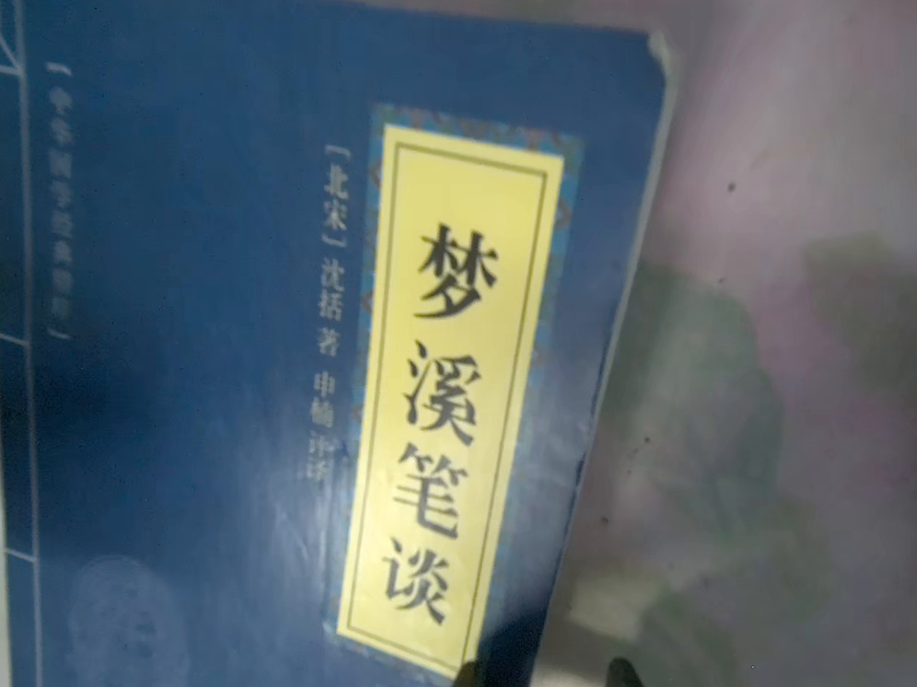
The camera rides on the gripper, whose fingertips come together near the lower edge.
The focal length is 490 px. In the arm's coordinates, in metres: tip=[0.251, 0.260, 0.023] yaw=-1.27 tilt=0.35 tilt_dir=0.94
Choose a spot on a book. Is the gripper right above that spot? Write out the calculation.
Book: pixel (322, 203)
Where the gripper would land: (531, 666)
Error right in the picture ≈ -0.038 m
Error up in the picture ≈ 0.082 m
Picture right, in the arm's axes = (cos(yaw), sin(yaw)) = (cos(-1.27), sin(-1.27)) = (0.296, -0.955)
Picture up, in the arm's axes = (-sin(yaw), cos(yaw)) = (0.955, 0.296)
Move = error right * picture right + error up * picture up = -0.038 * (0.296, -0.955) + 0.082 * (0.955, 0.296) = (0.067, 0.061) m
Target = tip + move = (0.251, 0.260) + (0.067, 0.061) = (0.318, 0.321) m
Length of the move = sqrt(0.067^2 + 0.061^2) = 0.091 m
Lined up (within 0.02 m)? 0.091 >= 0.02, so no
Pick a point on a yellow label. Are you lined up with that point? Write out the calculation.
Yellow label: pixel (467, 209)
Where the gripper would land: (531, 666)
Error right in the picture ≈ -0.011 m
Error up in the picture ≈ 0.080 m
Picture right, in the arm's axes = (cos(yaw), sin(yaw)) = (cos(-1.27), sin(-1.27)) = (0.296, -0.955)
Picture up, in the arm's axes = (-sin(yaw), cos(yaw)) = (0.955, 0.296)
Move = error right * picture right + error up * picture up = -0.011 * (0.296, -0.955) + 0.080 * (0.955, 0.296) = (0.073, 0.034) m
Target = tip + move = (0.251, 0.260) + (0.073, 0.034) = (0.324, 0.294) m
Length of the move = sqrt(0.073^2 + 0.034^2) = 0.081 m
Lined up (within 0.02 m)? 0.081 >= 0.02, so no
